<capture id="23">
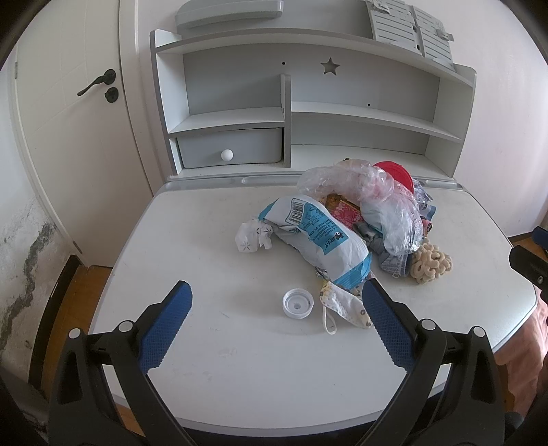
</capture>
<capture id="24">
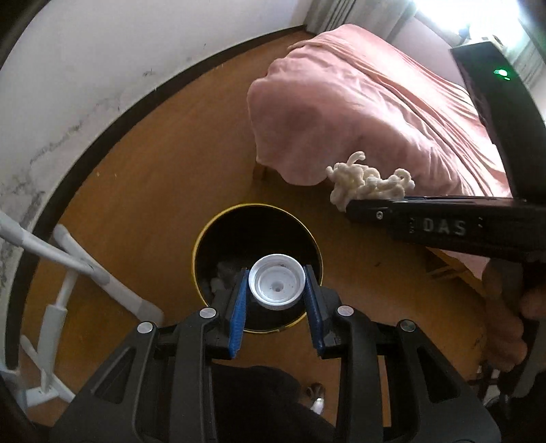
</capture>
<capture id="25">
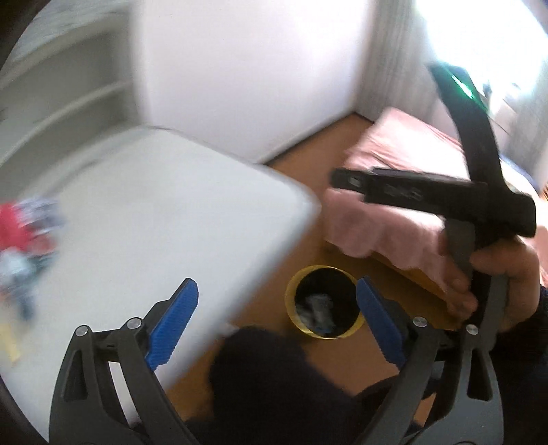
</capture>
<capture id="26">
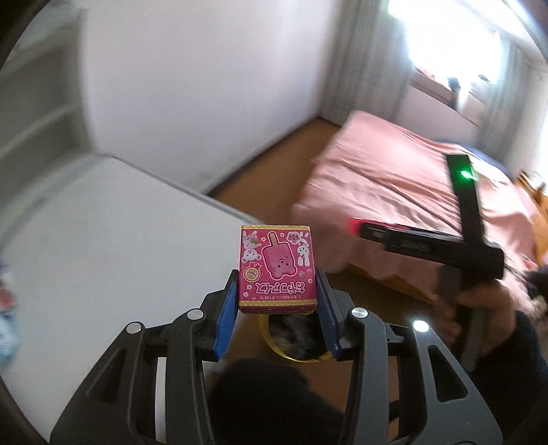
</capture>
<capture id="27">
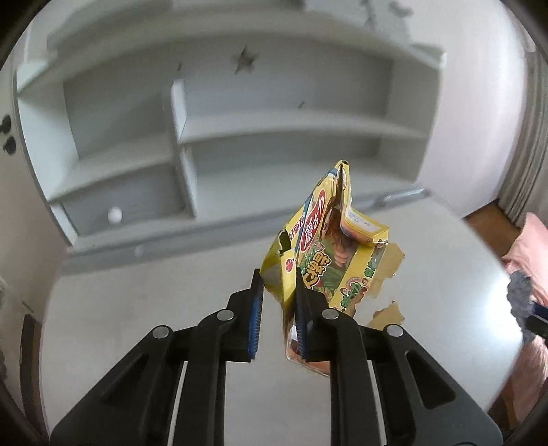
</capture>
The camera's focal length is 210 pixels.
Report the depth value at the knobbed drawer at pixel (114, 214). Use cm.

Roughly 25.4 cm.

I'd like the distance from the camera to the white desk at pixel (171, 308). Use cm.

Roughly 19.7 cm.

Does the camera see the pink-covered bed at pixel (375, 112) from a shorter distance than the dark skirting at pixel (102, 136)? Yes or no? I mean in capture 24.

Yes.

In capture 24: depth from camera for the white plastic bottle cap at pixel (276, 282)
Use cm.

Roughly 11.2 cm.

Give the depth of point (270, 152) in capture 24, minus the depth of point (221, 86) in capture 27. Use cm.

13.0 cm.

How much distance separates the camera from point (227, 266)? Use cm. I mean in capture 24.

Roughly 53.4 cm.

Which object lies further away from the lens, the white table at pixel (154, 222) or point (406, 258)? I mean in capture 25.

Point (406, 258).

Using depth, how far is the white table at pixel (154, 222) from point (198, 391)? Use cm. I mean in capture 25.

Roughly 68.7 cm.

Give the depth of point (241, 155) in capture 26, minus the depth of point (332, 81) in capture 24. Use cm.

98.6 cm.

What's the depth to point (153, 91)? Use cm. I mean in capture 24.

Roughly 65.8 cm.

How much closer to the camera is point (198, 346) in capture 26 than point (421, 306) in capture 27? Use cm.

13.5 cm.

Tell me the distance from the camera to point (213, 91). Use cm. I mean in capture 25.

Roughly 70.5 cm.

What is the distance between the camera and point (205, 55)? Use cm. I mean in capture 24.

Roughly 81.5 cm.

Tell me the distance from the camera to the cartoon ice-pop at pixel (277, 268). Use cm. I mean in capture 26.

Roughly 11.7 cm.

